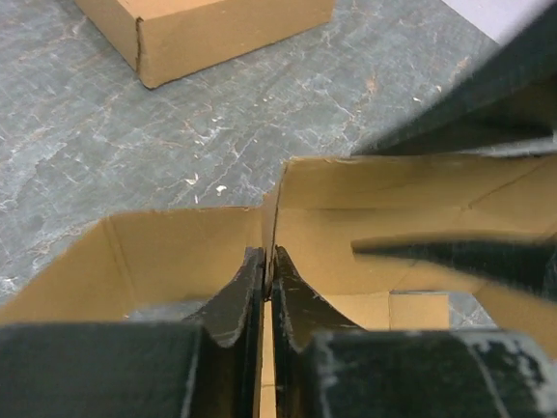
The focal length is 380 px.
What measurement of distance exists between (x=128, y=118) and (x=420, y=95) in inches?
12.88

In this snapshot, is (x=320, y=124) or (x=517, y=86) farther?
(x=320, y=124)

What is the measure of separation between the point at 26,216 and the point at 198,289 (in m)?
0.137

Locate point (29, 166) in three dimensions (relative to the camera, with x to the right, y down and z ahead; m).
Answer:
(-0.190, -0.032, 0.283)

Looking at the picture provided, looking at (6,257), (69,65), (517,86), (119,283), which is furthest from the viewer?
(69,65)

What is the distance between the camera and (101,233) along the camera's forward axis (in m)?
0.183

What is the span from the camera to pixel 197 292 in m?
0.244

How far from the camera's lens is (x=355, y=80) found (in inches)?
16.96

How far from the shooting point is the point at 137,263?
21.1 cm

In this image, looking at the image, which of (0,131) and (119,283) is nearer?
(119,283)

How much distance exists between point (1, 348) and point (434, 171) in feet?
0.439

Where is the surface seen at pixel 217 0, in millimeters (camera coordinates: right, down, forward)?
(-55, -188, 339)

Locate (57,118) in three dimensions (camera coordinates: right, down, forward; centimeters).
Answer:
(-18.4, -7.5, 31.0)

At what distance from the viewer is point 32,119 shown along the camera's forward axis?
304 mm

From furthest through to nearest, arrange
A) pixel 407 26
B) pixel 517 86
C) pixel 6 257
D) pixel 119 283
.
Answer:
pixel 407 26 → pixel 6 257 → pixel 119 283 → pixel 517 86

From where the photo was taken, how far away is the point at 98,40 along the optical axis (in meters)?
0.365

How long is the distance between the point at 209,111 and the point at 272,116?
0.061m

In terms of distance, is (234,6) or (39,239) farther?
(234,6)

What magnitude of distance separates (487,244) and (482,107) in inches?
1.56

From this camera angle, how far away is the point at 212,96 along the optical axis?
36.5 centimetres

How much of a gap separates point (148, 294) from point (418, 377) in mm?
234

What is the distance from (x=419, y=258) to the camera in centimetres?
12.8

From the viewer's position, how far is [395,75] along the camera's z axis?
455 mm
